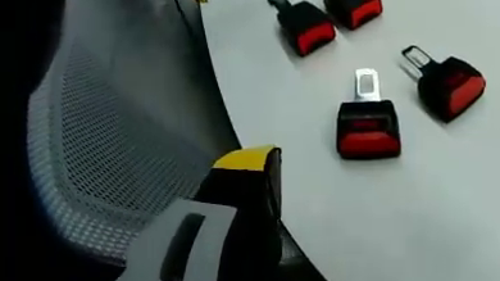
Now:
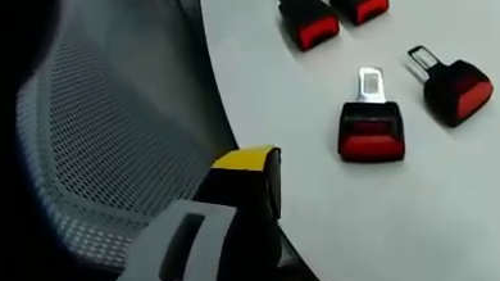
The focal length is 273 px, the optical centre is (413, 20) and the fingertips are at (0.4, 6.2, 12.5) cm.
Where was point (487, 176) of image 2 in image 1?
[483, 169]
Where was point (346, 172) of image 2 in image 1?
[345, 170]
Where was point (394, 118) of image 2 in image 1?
[388, 115]
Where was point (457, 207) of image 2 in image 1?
[453, 200]
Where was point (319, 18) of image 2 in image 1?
[316, 24]
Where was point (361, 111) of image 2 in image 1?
[357, 110]
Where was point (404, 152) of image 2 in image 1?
[400, 148]
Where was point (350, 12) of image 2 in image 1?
[345, 17]
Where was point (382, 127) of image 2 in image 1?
[377, 124]
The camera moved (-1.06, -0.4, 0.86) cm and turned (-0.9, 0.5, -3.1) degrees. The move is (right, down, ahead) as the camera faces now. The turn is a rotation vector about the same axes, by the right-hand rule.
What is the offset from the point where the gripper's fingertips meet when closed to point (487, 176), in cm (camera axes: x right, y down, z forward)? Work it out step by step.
In image 1: (483, 169)
Lens distortion: too large to triangulate
Depth by eye: about 18.8 cm
Right of the camera: about 6.0 cm
Down from the camera: about 12.5 cm
From the fingertips = (right, down, depth) - fingertips = (6.0, 12.5, 18.8) - (0.4, 6.2, 12.5) = (5.6, 6.3, 6.3) cm
Is that point where the fingertips would close? no
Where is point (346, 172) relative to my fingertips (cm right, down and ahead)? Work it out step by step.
In image 1: (345, 170)
Lens distortion: too large to triangulate
Depth by eye: about 18.5 cm
Right of the camera: about -5.2 cm
Down from the camera: about 11.9 cm
From the fingertips = (right, down, depth) - fingertips = (-5.2, 11.9, 18.5) - (0.4, 6.2, 12.5) = (-5.6, 5.7, 6.0) cm
Is that point where the fingertips would close? no
